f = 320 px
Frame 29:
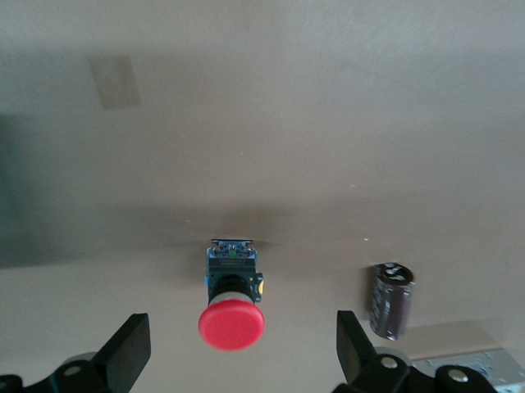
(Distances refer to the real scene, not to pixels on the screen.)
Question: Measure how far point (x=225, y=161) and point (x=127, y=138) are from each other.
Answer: 66 millimeters

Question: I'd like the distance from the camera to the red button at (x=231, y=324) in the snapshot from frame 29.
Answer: 187 millimeters

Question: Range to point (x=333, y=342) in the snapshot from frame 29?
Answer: 311 millimeters

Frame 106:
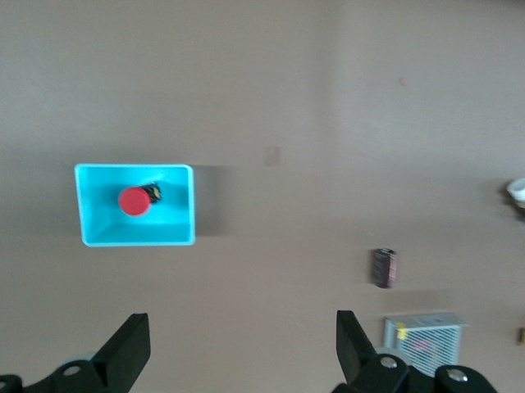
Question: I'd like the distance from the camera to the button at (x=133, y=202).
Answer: 405 millimeters

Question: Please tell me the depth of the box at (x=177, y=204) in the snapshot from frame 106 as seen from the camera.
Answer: 492 millimeters

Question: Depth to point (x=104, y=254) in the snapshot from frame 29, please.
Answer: 243 millimeters

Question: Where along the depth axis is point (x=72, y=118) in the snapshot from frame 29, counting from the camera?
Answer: 200 millimeters

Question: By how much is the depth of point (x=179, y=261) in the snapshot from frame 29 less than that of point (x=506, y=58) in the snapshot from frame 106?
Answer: 236 millimeters

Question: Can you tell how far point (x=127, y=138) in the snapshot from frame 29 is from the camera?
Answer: 209 millimeters

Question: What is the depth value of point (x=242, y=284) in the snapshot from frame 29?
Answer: 205 millimeters

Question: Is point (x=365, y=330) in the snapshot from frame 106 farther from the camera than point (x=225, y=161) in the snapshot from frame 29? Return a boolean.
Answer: True

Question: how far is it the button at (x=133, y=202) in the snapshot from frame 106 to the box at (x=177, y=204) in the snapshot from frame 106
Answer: 93 millimeters

